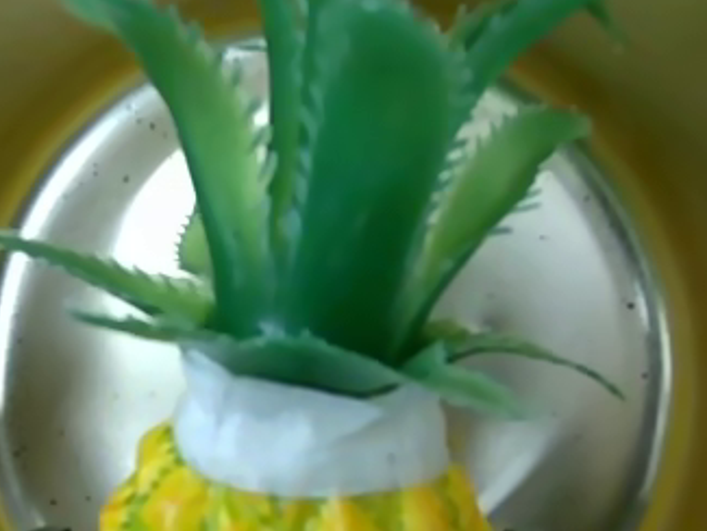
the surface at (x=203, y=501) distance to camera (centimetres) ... 9
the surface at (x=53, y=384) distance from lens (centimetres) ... 15
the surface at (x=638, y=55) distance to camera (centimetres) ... 11
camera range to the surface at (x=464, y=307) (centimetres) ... 14
